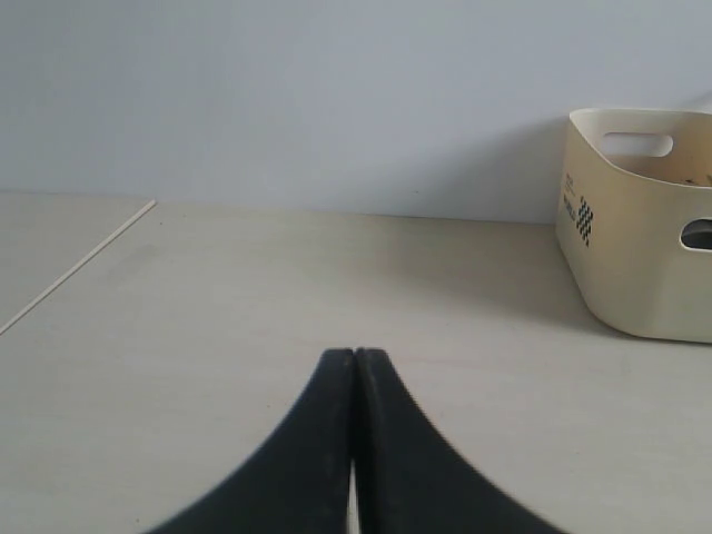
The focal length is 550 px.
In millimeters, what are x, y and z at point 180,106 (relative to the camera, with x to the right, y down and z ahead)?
(-209, -164, 662)

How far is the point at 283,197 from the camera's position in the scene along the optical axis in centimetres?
70.5

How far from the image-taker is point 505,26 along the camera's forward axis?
57.3cm

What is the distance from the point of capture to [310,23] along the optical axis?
596mm

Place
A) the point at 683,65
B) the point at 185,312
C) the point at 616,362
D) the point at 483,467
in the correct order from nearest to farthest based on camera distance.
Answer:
the point at 483,467
the point at 616,362
the point at 185,312
the point at 683,65

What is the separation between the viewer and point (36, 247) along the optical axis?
616 mm

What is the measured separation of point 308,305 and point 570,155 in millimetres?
308

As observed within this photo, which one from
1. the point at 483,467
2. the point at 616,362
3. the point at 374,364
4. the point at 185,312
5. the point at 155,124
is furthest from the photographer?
the point at 155,124

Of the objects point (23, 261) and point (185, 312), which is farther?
point (23, 261)

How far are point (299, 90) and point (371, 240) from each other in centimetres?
19.2

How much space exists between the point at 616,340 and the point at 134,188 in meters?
0.597

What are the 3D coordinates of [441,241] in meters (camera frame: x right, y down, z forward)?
(0.100, -0.001, 0.633)

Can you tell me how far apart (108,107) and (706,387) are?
0.682 metres

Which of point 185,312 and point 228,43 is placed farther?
point 228,43

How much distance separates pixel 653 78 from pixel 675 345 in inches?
11.29

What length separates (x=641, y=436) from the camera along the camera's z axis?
37.4 cm

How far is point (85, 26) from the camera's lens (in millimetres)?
631

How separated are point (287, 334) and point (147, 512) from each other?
18.2 cm

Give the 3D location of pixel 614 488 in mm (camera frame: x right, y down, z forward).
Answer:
(158, 150, 337)

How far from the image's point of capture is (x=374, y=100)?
0.628m

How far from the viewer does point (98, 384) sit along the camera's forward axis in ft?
1.376

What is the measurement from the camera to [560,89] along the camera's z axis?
597 millimetres

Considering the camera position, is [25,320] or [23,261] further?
[23,261]
